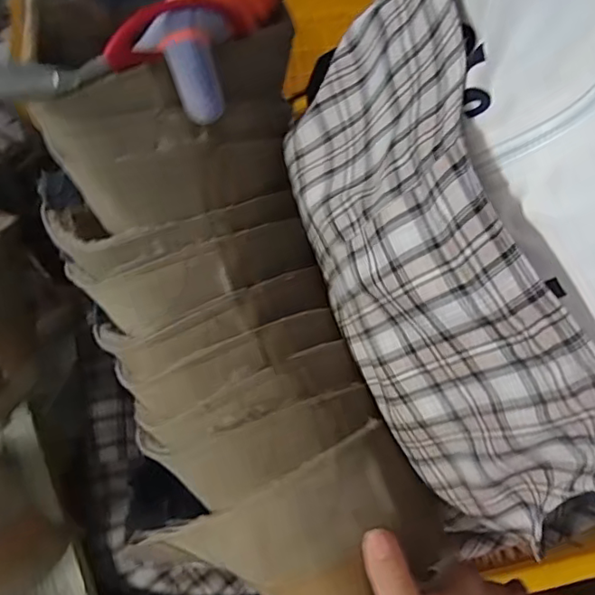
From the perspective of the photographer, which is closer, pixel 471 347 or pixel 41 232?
pixel 471 347

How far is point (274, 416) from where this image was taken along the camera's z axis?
32.3 centimetres

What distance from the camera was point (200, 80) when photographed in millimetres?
341

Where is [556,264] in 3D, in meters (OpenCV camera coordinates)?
(0.098, -0.012, 0.204)

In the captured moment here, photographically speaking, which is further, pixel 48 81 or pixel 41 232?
pixel 41 232

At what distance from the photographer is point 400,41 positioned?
0.865 feet

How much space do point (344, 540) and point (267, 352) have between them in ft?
0.378

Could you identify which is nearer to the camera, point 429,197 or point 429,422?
point 429,197

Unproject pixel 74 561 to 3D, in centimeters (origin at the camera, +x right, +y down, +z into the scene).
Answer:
(-17.3, 20.6, 45.0)

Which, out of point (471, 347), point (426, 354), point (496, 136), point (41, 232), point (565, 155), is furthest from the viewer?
point (41, 232)

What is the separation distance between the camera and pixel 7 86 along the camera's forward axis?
0.316 m

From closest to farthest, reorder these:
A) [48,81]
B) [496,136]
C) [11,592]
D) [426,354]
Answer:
[496,136] → [426,354] → [48,81] → [11,592]

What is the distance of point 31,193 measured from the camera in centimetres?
102.4

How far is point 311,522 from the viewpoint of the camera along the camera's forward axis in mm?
304

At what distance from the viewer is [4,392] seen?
414mm

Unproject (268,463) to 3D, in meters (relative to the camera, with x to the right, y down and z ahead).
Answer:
(-0.016, 0.094, 0.318)

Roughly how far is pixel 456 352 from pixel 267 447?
128 mm

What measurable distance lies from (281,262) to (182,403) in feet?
0.367

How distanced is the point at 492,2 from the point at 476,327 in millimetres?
133

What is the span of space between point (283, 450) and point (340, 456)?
33 mm

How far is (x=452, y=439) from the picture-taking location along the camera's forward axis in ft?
0.938

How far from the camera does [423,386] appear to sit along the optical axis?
28.4 cm

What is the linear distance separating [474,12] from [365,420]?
0.743 feet
